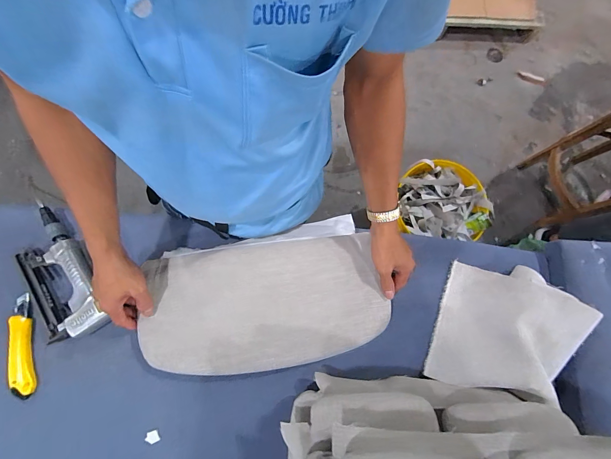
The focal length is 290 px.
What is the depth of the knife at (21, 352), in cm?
50.7
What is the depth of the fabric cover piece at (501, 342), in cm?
50.7
